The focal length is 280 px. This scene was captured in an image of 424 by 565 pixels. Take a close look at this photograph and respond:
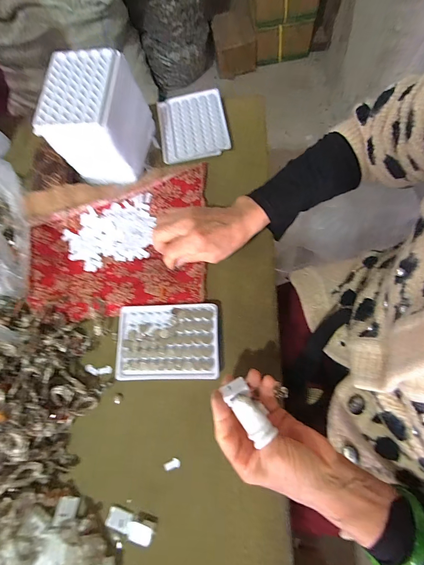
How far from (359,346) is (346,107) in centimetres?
139.1

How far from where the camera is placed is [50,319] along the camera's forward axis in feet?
1.305

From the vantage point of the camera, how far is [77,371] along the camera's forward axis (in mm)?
383

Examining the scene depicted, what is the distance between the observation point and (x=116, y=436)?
14.00 inches

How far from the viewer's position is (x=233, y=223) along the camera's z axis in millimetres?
351

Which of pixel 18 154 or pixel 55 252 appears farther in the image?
pixel 18 154

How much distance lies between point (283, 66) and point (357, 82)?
1.796 ft

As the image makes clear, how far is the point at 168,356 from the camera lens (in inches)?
14.04

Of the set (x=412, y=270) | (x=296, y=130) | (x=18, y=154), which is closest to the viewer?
(x=412, y=270)

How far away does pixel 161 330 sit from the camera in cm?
36.8

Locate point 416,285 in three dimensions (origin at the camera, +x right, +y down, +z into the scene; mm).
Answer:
(173, 2, 237)

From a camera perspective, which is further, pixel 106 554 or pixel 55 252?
pixel 55 252

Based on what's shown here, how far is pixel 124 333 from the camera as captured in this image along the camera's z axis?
37.3cm

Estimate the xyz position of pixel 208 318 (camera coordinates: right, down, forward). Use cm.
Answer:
(-0.4, 4.7, 37.0)

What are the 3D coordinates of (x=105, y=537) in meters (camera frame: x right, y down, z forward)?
(-0.120, 0.287, 0.316)

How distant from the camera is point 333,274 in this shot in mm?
469

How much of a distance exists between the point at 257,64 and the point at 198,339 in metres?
1.770

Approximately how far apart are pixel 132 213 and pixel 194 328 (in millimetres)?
203

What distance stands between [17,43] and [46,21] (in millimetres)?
151

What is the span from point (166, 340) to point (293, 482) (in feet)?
0.658

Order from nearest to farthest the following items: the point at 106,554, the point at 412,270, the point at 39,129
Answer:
the point at 412,270 → the point at 106,554 → the point at 39,129

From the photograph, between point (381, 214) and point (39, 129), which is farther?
point (381, 214)

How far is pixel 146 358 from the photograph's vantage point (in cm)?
35.9
